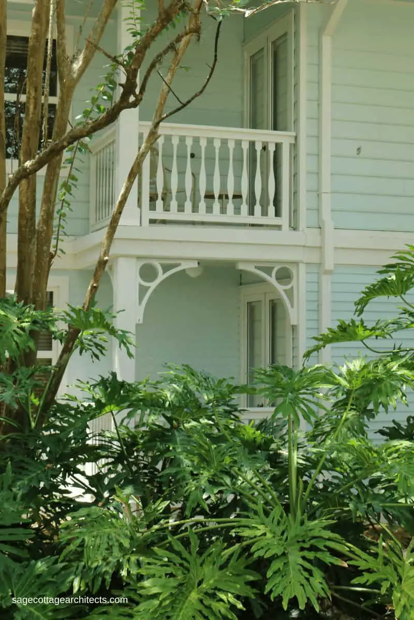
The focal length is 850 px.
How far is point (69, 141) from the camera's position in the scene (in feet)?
11.6

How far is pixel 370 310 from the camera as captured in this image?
9469 millimetres

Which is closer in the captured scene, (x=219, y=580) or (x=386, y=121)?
(x=219, y=580)

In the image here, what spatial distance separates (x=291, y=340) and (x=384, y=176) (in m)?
2.23

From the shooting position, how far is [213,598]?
3.38m

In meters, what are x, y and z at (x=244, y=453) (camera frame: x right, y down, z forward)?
(0.17, 0.65, 3.88)

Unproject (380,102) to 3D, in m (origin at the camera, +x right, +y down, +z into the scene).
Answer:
(1.96, -2.35, 9.63)

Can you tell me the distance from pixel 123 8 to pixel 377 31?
9.65 feet

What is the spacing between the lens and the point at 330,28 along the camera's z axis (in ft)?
29.9

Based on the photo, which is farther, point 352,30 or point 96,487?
point 352,30

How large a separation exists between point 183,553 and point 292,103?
6850 mm

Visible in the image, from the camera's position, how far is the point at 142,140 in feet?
33.0

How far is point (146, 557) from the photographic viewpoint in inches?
135

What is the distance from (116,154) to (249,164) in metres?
2.41

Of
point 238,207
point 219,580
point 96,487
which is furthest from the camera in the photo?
point 238,207

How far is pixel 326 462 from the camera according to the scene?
4.01m

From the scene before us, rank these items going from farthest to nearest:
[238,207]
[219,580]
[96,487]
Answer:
[238,207]
[96,487]
[219,580]

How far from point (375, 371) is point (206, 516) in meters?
1.07

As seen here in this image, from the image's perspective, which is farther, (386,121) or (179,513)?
(386,121)

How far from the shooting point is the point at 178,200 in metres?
10.4

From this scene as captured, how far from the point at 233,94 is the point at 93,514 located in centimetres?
803

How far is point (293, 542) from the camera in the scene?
131 inches

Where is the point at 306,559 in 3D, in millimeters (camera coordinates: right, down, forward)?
(437, 1098, 3738)
